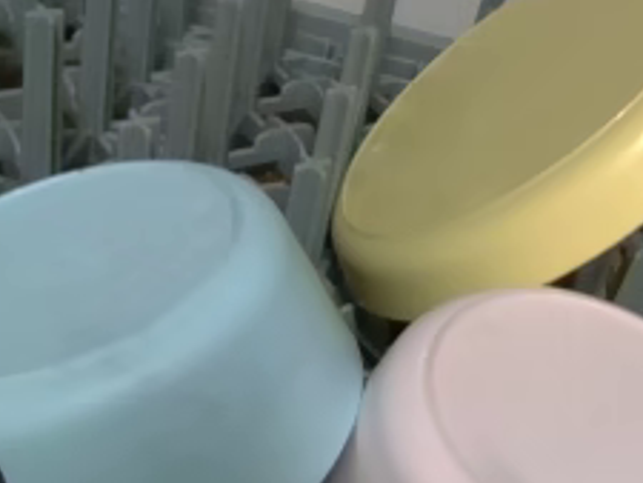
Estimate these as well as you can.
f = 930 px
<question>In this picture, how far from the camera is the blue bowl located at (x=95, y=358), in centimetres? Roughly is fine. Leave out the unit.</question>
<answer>18</answer>
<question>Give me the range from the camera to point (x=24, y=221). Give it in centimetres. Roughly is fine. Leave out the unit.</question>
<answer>23</answer>
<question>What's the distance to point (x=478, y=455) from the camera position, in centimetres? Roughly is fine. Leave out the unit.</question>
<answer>19</answer>
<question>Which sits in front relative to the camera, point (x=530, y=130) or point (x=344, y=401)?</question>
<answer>point (x=344, y=401)</answer>
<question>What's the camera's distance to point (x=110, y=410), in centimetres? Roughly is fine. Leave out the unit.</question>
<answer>18</answer>
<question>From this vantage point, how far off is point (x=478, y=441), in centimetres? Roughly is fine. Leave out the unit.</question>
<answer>20</answer>
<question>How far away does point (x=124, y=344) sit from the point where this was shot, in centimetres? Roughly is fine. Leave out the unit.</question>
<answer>18</answer>
